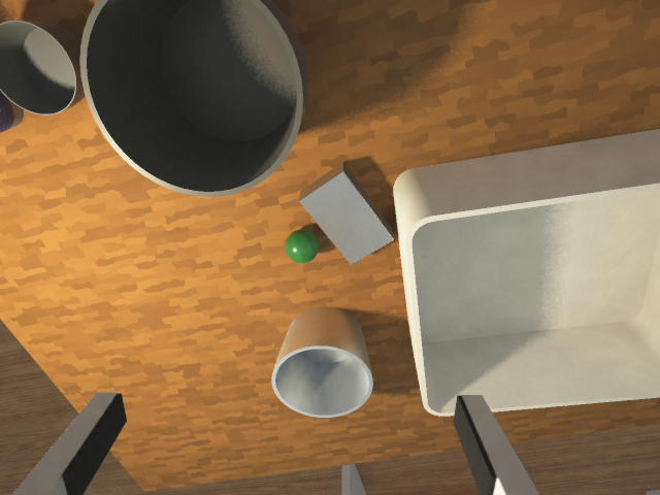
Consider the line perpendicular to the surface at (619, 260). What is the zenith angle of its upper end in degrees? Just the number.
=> 0
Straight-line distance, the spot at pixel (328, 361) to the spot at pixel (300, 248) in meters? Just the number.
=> 0.21
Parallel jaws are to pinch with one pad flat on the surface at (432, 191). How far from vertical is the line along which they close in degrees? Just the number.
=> 90
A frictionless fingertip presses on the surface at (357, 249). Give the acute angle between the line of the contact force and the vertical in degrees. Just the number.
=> 0
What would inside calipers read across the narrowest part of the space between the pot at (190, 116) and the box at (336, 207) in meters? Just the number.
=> 0.06
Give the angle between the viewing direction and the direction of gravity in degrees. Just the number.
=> 30
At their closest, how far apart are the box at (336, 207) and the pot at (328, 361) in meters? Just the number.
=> 0.08
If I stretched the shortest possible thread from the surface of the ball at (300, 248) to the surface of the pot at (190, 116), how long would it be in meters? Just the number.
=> 0.10
